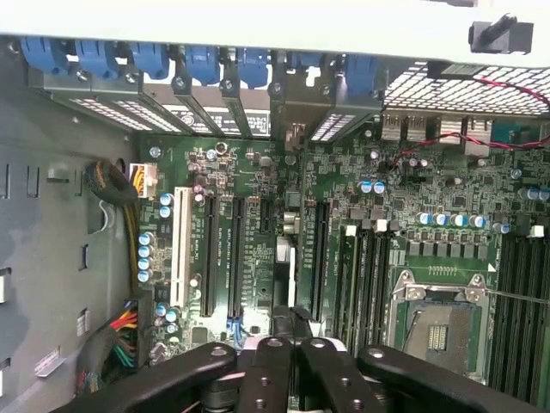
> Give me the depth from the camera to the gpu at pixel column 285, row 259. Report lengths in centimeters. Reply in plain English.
The camera depth at the gpu at pixel column 285, row 259 is 18.9 centimetres.
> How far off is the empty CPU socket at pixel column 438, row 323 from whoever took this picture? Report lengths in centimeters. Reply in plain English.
The depth of the empty CPU socket at pixel column 438, row 323 is 25.7 centimetres.
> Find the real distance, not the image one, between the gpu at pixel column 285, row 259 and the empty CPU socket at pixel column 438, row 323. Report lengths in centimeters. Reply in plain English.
Between the gpu at pixel column 285, row 259 and the empty CPU socket at pixel column 438, row 323, the distance is 15.0 centimetres.
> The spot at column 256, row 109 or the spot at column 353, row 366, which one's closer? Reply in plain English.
Of the spot at column 353, row 366 and the spot at column 256, row 109, the camera is closer to the spot at column 353, row 366.
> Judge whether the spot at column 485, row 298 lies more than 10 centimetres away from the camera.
Yes
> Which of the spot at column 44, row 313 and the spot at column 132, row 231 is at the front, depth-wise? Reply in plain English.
Between the spot at column 132, row 231 and the spot at column 44, row 313, the nearer to the camera turns out to be the spot at column 44, row 313.
